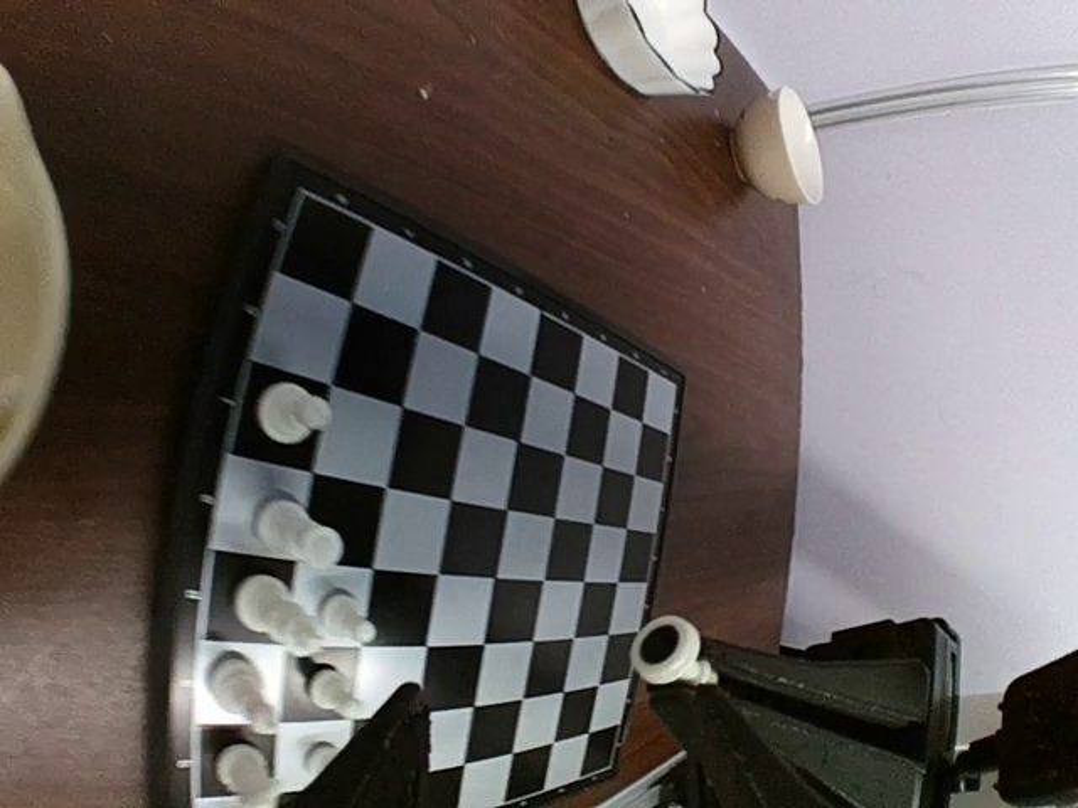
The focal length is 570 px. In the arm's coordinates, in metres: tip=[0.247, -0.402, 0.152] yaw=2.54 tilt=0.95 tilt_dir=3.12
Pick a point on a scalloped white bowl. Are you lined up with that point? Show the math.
Scalloped white bowl: pixel (667, 66)
Going straight down, the gripper lands at: (287, 582)
Error right in the image ≈ 0.201 m
Error up in the image ≈ 0.286 m
Image right, in the arm's axes = (cos(yaw), sin(yaw)) = (cos(2.54), sin(2.54)) = (-0.824, 0.566)
Image up, in the arm's axes = (-sin(yaw), cos(yaw)) = (-0.566, -0.824)
Move = error right * image right + error up * image up = 0.201 * (-0.824, 0.566) + 0.286 * (-0.566, -0.824) = (-0.327, -0.122) m
New position = tip + move = (0.247, -0.402) + (-0.327, -0.122) = (-0.080, -0.524) m
Length of the move = sqrt((-0.327)^2 + (-0.122)^2) = 0.349 m
Lined up (within 0.02 m)? 0.349 >= 0.02, so no
